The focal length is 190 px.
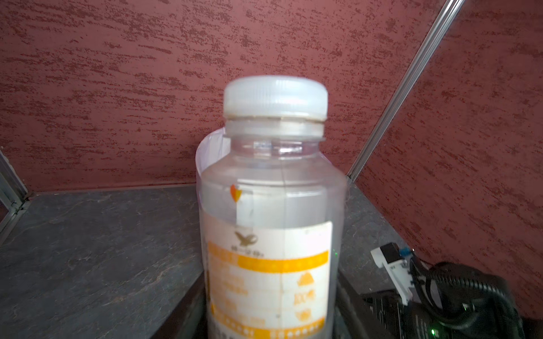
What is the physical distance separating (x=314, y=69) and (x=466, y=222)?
0.65 metres

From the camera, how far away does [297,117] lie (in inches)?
2.39

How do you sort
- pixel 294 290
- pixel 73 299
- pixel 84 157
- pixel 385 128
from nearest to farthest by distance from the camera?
pixel 294 290 → pixel 73 299 → pixel 84 157 → pixel 385 128

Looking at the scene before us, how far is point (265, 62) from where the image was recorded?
20.44 inches

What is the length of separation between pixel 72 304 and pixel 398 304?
0.59 m

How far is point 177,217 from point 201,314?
21.41 inches

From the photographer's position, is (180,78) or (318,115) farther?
(180,78)

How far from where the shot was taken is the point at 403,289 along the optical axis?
0.33m

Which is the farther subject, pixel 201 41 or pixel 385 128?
pixel 385 128

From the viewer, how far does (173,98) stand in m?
0.50

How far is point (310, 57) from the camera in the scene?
55.1 centimetres

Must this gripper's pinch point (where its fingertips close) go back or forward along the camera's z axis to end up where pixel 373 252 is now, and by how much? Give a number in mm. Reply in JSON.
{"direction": "forward", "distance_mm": 279}

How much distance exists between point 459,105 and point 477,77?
0.08 metres

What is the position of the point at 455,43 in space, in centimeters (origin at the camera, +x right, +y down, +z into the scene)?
(59.7, -37.4, 61.0)

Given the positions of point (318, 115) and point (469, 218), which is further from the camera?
point (469, 218)

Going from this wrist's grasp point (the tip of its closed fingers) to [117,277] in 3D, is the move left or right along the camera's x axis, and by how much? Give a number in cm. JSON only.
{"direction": "left", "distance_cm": 32.9}

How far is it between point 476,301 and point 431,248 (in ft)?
1.92

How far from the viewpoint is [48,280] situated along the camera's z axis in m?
0.38

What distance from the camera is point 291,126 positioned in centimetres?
6.1

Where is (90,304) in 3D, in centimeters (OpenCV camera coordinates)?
(-34.9, 25.0, 37.2)

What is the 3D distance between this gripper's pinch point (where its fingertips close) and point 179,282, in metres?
0.44

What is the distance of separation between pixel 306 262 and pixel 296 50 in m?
0.58

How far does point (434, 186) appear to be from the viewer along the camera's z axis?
0.67 meters

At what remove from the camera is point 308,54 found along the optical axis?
1.787ft

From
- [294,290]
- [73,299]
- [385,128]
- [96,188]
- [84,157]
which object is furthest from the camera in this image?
[385,128]

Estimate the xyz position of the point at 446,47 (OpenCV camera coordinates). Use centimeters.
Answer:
(58.7, -37.3, 63.0)

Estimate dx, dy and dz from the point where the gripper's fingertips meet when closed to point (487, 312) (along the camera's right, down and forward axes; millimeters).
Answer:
(263, 111, 135)
